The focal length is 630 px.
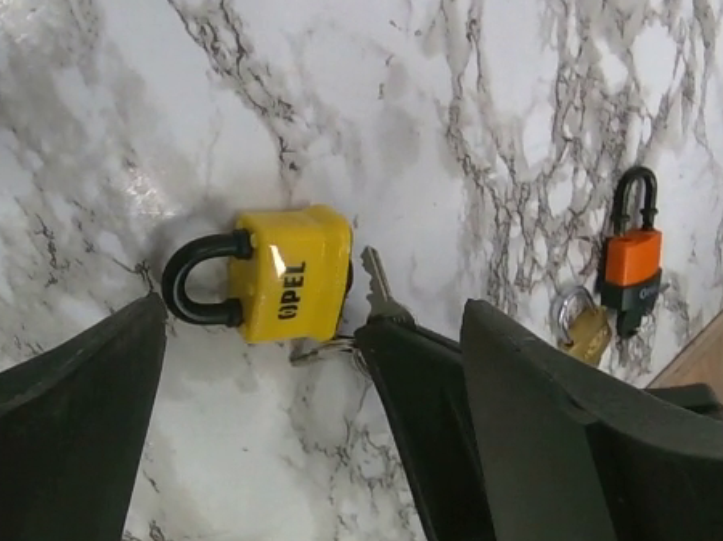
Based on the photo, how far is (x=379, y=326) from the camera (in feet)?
0.754

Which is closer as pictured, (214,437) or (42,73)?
(42,73)

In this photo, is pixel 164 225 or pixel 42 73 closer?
pixel 42 73

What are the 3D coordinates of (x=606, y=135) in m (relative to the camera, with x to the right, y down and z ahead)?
(0.137, -0.076, 0.352)

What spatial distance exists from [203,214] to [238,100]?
0.136 ft

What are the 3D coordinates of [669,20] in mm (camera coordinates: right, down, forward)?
(174, -142, 352)

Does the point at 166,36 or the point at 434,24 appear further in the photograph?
the point at 434,24

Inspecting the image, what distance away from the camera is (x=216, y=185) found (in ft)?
0.712

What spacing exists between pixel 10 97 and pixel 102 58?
28 mm

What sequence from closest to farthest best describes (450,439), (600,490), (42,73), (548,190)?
(600,490)
(42,73)
(450,439)
(548,190)

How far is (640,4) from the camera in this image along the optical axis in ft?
1.085

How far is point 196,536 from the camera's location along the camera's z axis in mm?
269

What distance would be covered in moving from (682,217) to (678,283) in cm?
5.8

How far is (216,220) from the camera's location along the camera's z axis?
0.222 meters

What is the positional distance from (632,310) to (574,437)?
0.354 metres

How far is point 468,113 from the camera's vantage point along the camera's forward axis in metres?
0.280

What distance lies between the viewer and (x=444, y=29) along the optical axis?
0.255 m

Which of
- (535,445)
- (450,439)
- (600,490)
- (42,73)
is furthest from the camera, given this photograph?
(450,439)

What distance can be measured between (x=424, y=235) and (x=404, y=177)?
3.3cm

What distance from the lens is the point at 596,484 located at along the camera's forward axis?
0.254ft

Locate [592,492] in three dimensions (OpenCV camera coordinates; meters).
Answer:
(0.028, 0.027, 0.079)

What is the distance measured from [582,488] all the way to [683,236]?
42.7 cm

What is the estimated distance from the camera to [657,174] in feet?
1.318
